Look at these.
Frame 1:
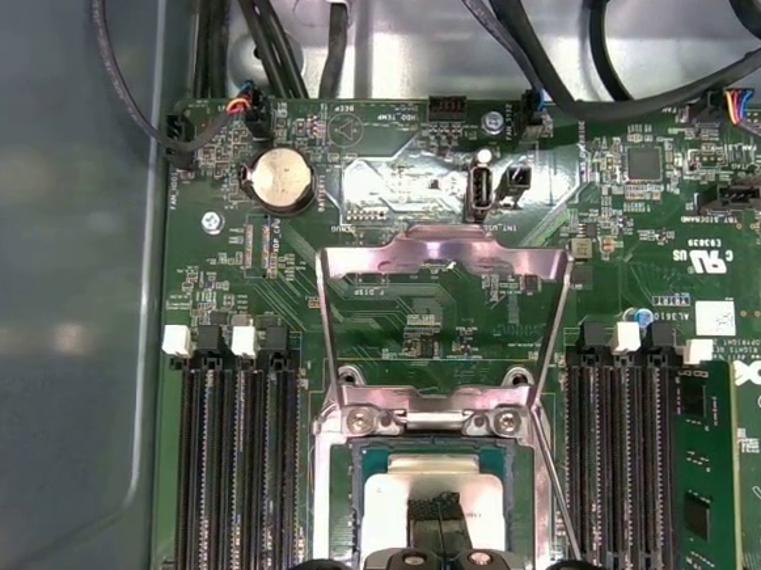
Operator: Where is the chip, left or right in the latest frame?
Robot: right
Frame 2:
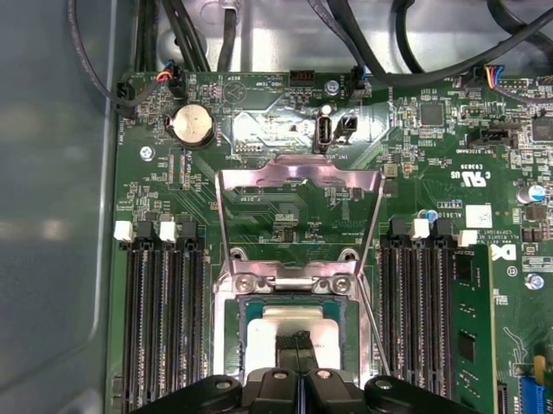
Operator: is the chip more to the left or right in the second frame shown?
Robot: right
